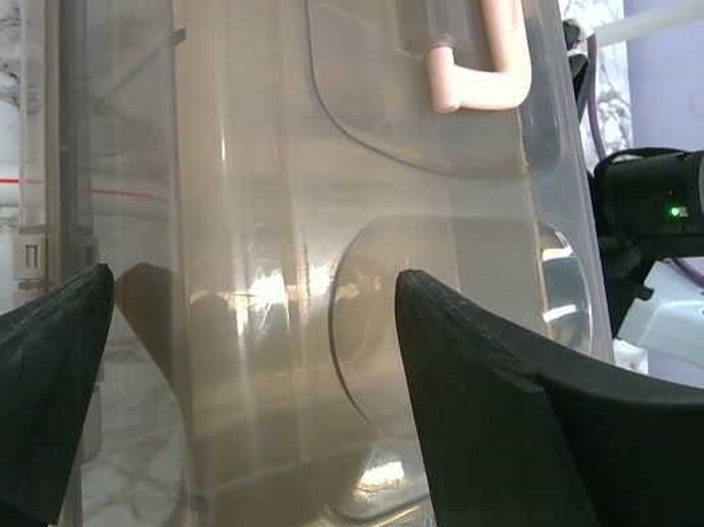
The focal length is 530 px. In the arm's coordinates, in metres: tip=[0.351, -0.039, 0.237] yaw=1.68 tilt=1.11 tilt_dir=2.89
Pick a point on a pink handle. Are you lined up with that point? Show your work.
Pink handle: at (499, 90)
Going straight down, the gripper lands at: (65, 282)
Error right in the picture ≈ 0.104 m
Error up in the picture ≈ 0.075 m
Picture right, in the arm's axes = (cos(yaw), sin(yaw)) = (cos(1.68), sin(1.68)) = (-0.109, 0.994)
Picture up, in the arm's axes = (-sin(yaw), cos(yaw)) = (-0.994, -0.109)
Move = error right * picture right + error up * picture up = 0.104 * (-0.109, 0.994) + 0.075 * (-0.994, -0.109) = (-0.086, 0.095) m
New position = tip + move = (0.351, -0.039) + (-0.086, 0.095) = (0.265, 0.056) m
Length of the move = sqrt((-0.086)^2 + 0.095^2) = 0.128 m
Lined up (within 0.02 m)? 0.128 >= 0.02, so no
